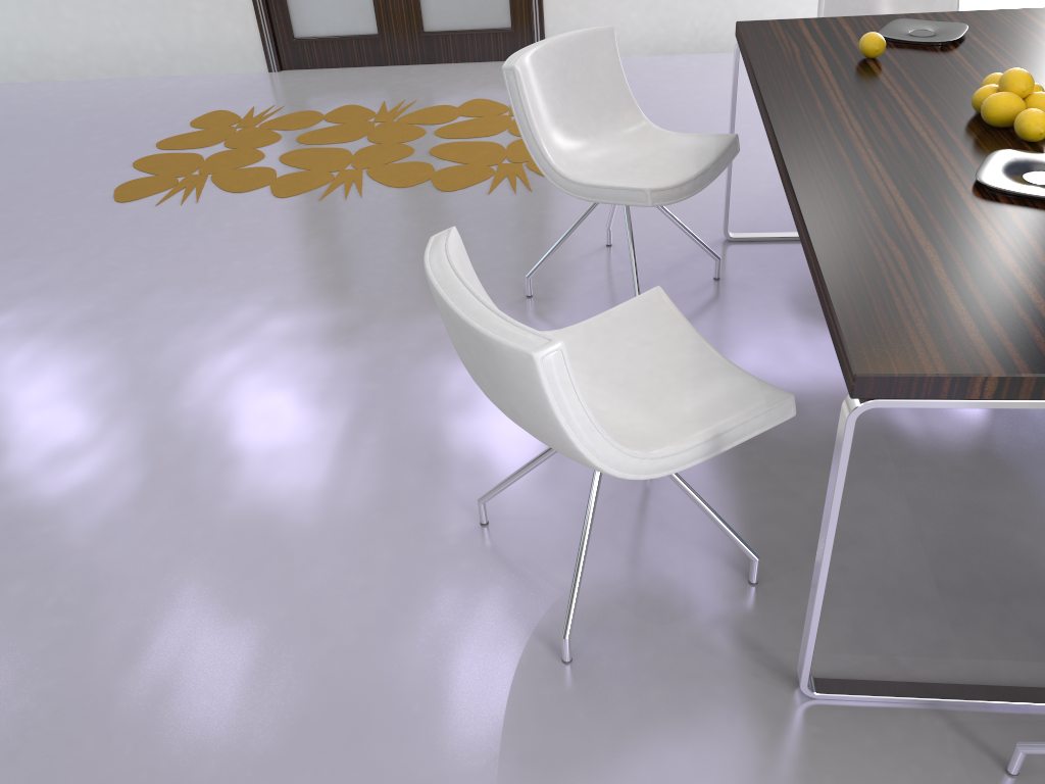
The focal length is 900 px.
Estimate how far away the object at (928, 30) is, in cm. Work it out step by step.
Edges: (880, 29), (964, 36)
Actual size ≈ 25.2 cm
Size in the image = √((964 − 880)² + (36 − 29)²) = 84 px
Depth = focal length × actual size ÷ size in the image = 900 × 25.2 ÷ 84 = 270.0 cm
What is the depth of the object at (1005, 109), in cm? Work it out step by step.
Edges: (980, 108), (1026, 108)
Actual size ≈ 10.4 cm
Size in the image = 1026 − 980 = 46 px
Depth = focal length × actual size ÷ size in the image = 900 × 10.4 ÷ 46 = 203.5 cm
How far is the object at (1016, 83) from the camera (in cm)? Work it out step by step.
Edges: (998, 84), (1034, 84)
Actual size ≈ 8.4 cm
Size in the image = 1034 − 998 = 36 px
Depth = focal length × actual size ÷ size in the image = 900 × 8.4 ÷ 36 = 210.0 cm
